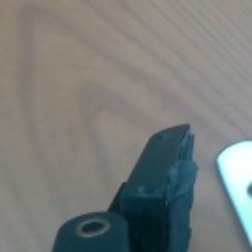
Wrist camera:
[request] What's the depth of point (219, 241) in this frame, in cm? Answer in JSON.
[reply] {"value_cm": 13.5}
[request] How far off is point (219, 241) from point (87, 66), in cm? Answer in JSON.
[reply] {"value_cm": 8.8}
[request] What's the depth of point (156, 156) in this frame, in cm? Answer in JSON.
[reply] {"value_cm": 8.7}
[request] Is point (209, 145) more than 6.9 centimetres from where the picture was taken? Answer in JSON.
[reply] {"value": true}
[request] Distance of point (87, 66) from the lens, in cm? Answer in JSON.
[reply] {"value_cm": 17.6}
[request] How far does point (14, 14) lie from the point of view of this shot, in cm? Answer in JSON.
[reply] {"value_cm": 19.7}
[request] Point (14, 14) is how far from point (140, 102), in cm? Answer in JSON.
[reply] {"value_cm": 7.4}
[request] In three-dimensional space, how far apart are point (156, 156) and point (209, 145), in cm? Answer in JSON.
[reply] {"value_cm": 6.5}
